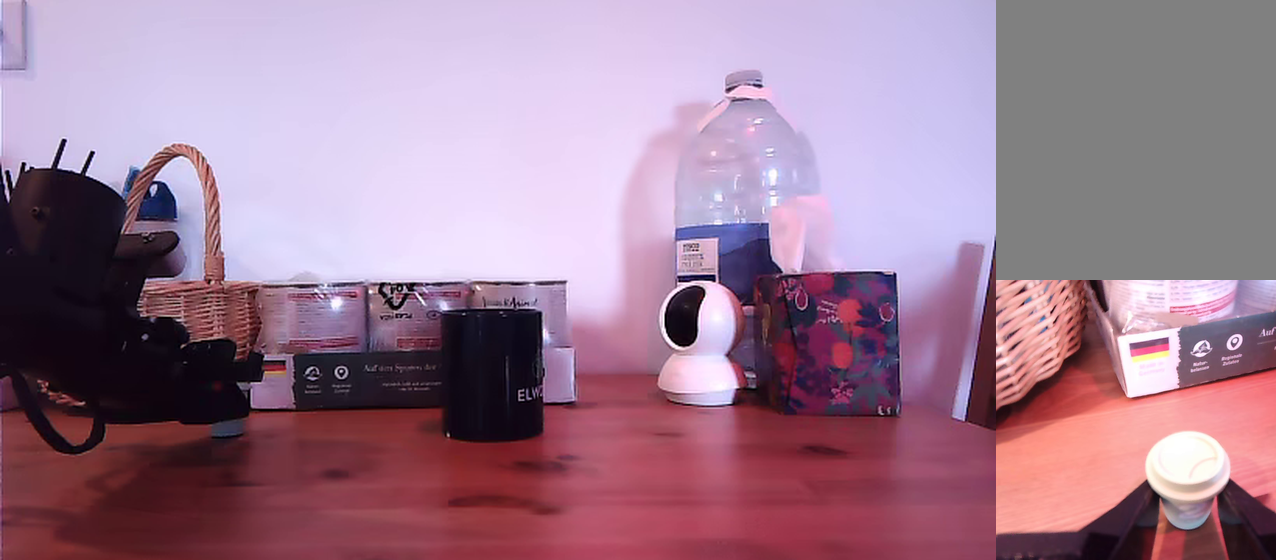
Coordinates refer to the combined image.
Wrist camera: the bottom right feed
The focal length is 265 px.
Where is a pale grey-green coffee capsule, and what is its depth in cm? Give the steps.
Location: (1188, 466)
Endpoints: (1158, 494), (1228, 457)
Apparent size = sqrt((1228 - 1158)**2 + (494 - 457)**2) = 79 px
Physical size ~ 3.0 cm
Distance from the camera = focal length * physical size / apparent size = 265 * 3.0 / 79 = 10.1 cm
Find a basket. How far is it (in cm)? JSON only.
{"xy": [1029, 339], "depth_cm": 16.7}
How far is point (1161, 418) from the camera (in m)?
0.190
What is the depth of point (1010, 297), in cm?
14.6
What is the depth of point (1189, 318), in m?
0.170
